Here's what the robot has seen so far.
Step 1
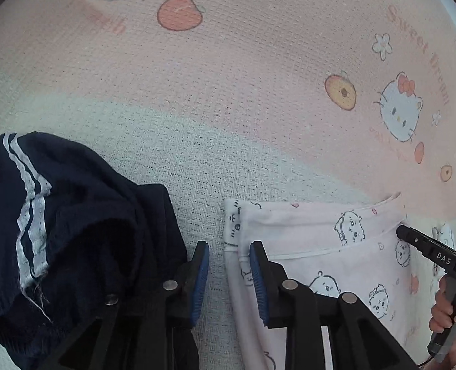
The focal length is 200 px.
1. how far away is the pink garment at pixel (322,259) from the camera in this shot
About 13.9 centimeters
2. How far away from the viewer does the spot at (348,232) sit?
About 15.8 centimeters
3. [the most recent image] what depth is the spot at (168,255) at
About 9.7 centimeters
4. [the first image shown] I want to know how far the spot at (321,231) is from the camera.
About 14.9 centimeters
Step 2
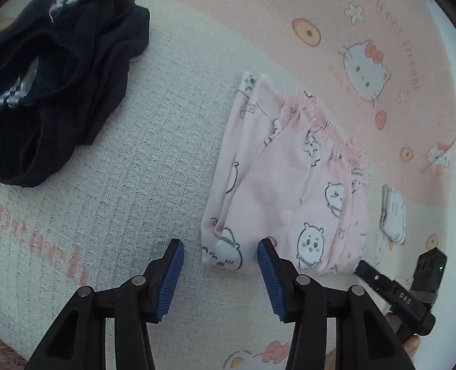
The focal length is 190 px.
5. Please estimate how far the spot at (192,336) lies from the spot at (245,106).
About 19.1 centimeters
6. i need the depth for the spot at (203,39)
About 15.6 centimeters
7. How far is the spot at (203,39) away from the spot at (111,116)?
About 12.5 centimeters
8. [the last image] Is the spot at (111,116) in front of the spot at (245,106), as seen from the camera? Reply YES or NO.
YES
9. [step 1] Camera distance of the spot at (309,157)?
About 18.0 centimeters
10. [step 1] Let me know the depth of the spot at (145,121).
About 14.3 centimeters
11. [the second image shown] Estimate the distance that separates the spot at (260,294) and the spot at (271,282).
About 7.4 centimeters
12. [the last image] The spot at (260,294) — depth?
About 14.6 centimeters
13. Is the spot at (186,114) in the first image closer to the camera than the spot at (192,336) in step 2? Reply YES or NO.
NO
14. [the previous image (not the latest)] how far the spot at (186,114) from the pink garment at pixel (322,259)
About 16.3 centimeters
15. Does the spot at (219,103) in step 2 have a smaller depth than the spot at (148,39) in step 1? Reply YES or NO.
YES
